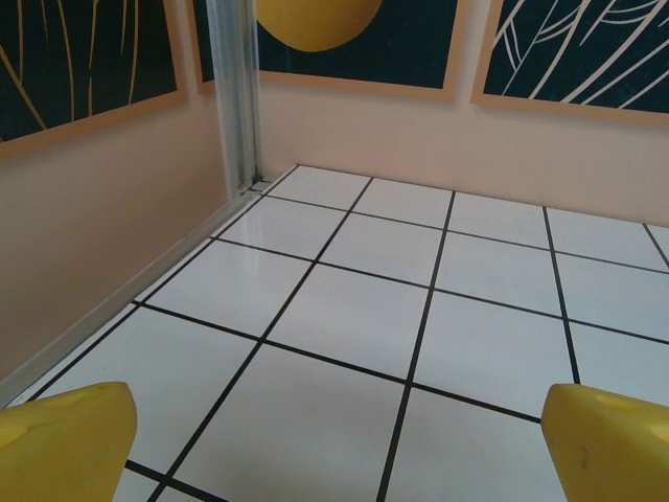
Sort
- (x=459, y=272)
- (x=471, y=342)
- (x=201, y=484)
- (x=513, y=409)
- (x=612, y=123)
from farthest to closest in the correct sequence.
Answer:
(x=612, y=123)
(x=459, y=272)
(x=471, y=342)
(x=513, y=409)
(x=201, y=484)

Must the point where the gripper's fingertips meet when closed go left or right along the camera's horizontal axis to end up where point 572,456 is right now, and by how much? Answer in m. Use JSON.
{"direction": "right", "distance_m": 0.048}

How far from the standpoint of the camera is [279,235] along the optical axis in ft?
1.293

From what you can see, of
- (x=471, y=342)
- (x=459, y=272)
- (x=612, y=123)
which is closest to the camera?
(x=471, y=342)

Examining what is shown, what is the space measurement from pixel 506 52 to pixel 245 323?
360mm

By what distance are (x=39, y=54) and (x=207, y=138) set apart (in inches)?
7.91

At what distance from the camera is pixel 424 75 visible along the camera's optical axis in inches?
17.32

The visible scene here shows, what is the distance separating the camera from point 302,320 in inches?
11.69

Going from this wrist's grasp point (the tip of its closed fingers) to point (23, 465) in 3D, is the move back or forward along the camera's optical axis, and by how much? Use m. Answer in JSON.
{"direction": "back", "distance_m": 0.031}

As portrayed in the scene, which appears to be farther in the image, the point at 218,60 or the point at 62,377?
the point at 218,60

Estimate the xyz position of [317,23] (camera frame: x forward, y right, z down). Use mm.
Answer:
(449, -17, -251)

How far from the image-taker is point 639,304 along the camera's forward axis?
32.4 centimetres

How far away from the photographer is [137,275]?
0.388m

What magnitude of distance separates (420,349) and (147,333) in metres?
0.186

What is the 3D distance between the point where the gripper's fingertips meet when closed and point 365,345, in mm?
188

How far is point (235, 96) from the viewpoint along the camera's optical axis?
48.3cm

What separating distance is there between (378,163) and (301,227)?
0.157m

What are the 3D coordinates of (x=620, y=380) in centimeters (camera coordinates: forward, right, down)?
(26.0, 18.3, 8.0)

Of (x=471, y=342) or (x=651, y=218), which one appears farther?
(x=651, y=218)

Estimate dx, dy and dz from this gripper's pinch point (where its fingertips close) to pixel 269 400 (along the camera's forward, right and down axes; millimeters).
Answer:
(146, -38, 51)

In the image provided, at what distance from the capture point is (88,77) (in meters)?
0.316

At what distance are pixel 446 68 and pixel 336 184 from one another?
173 millimetres

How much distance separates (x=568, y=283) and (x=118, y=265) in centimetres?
39.1

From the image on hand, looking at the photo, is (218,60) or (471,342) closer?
(471,342)

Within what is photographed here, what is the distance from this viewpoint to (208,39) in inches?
17.48

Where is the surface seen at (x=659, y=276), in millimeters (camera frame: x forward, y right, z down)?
(356, 284, 20)

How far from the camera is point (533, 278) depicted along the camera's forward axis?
0.349m
